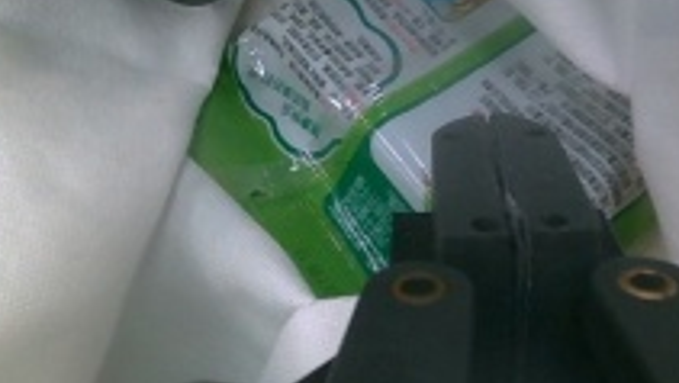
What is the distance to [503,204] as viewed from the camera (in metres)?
0.083

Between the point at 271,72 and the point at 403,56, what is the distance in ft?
0.110

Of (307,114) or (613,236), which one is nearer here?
(613,236)

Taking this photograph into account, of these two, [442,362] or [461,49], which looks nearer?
[442,362]

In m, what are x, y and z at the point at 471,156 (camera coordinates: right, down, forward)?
(0.018, -0.005, 0.095)

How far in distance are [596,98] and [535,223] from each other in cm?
8.4

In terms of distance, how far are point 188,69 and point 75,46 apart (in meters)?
0.024

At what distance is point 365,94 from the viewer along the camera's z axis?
158 millimetres

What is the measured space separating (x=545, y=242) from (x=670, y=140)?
70mm

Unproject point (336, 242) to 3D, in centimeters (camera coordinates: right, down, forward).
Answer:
(0.0, 1.1, 15.7)

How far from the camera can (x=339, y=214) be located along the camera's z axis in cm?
15.9

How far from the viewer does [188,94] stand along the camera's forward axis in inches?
6.54

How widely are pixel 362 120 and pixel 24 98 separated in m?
0.068

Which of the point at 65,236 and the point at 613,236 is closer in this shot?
the point at 613,236

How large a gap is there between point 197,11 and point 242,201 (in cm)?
4.8

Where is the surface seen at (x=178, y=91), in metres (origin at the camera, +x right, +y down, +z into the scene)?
(-0.036, -0.023, 0.164)

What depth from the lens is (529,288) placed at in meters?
0.076

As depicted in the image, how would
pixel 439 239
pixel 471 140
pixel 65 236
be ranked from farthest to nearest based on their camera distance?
pixel 65 236, pixel 471 140, pixel 439 239

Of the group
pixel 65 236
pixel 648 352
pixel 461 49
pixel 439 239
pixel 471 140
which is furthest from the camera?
pixel 461 49

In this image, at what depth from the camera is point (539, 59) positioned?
157 mm

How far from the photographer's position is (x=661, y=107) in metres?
0.129

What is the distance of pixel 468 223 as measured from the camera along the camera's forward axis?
79 mm

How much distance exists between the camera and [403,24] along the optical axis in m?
0.168
